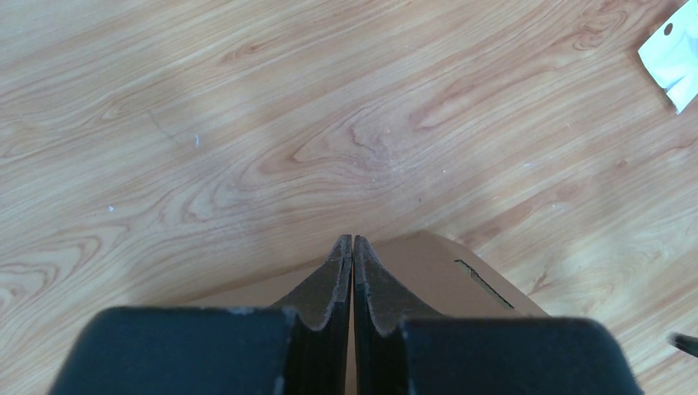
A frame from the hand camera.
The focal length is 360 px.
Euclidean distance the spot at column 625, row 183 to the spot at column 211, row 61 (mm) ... 307
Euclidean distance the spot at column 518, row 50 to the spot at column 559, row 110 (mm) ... 53
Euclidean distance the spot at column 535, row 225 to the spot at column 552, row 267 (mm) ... 40
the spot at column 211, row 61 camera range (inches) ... 8
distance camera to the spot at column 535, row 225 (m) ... 0.26
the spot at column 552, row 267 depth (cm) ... 27
